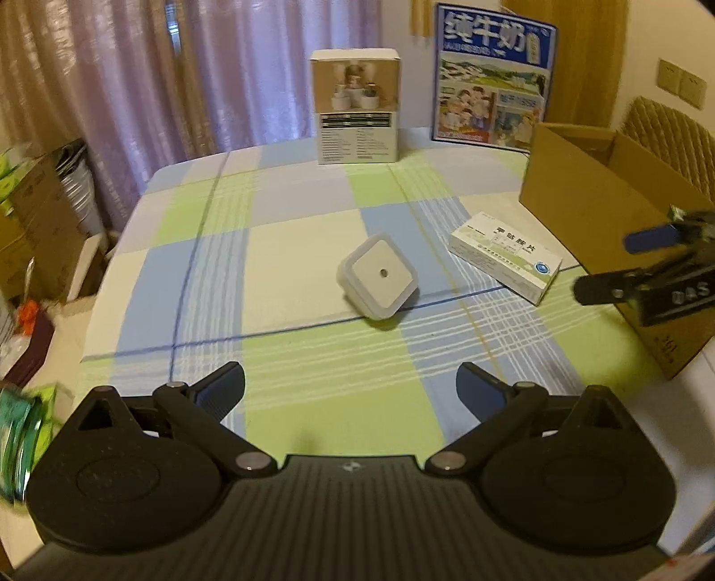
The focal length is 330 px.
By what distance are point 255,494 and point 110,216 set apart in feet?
5.697

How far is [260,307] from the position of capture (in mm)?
326

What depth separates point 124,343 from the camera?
292 millimetres

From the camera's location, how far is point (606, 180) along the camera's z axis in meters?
0.274

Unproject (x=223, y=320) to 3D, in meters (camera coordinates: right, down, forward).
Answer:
(-0.129, 0.035, 0.315)

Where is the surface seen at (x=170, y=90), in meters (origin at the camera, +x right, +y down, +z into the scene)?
(-0.738, -0.792, 1.039)

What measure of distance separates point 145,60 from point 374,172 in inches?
46.22

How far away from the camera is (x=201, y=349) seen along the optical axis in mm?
291

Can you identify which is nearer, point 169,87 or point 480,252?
point 480,252

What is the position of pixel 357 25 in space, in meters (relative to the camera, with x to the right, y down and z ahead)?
(0.020, -1.067, 1.068)

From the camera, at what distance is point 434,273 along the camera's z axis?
1.158 ft

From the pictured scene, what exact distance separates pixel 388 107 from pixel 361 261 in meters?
0.308

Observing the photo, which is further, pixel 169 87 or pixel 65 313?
pixel 169 87

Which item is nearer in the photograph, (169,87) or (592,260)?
(592,260)

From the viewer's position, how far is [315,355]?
11.28 inches

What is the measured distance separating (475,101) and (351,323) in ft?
1.616

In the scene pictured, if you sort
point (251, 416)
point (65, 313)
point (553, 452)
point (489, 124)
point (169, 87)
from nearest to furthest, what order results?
point (553, 452), point (251, 416), point (489, 124), point (65, 313), point (169, 87)

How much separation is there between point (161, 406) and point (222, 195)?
0.467 m

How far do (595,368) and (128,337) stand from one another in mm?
479

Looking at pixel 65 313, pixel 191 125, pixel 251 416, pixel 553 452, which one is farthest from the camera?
pixel 191 125

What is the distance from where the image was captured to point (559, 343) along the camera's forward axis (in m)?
0.280

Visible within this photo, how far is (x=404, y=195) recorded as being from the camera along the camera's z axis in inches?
18.13

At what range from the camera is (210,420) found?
0.243 ft
